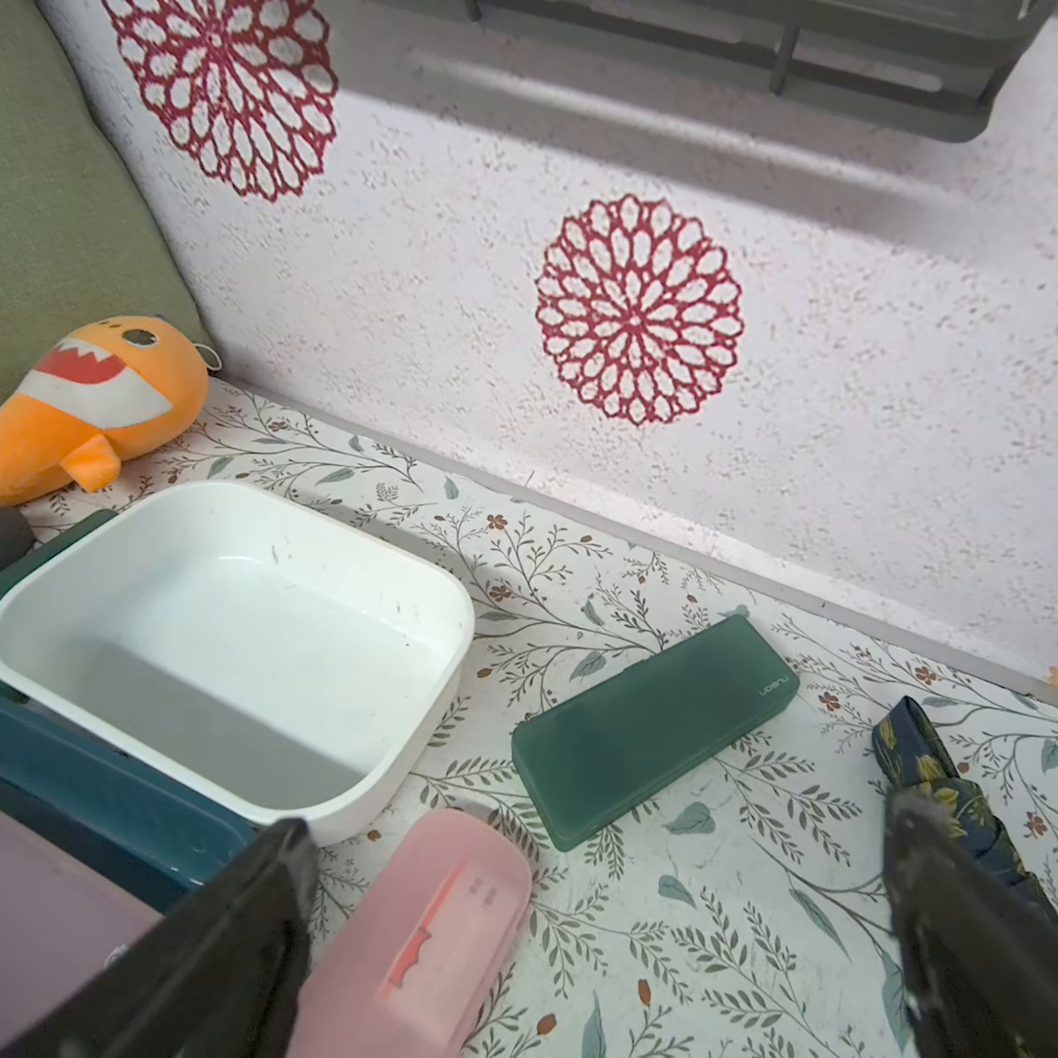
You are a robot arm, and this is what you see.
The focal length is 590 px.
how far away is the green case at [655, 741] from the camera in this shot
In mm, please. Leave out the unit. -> 377
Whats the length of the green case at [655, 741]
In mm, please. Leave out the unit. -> 198
